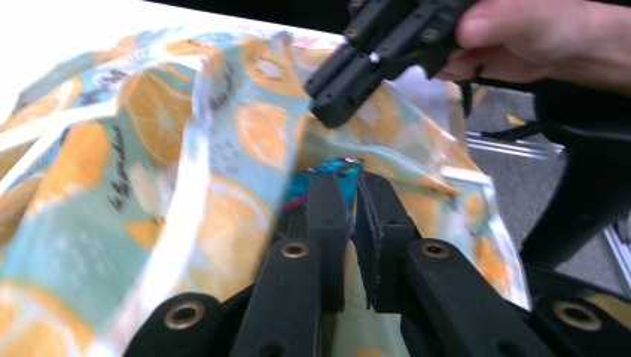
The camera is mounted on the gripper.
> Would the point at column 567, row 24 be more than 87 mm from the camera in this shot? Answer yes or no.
Yes.
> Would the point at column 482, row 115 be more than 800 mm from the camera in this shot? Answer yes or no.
Yes.
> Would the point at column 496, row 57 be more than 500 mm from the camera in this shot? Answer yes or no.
No.
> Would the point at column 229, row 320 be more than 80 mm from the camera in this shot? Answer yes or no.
No.
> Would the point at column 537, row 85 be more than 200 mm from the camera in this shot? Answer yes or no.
Yes.
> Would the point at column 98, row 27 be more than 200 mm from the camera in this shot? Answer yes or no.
Yes.
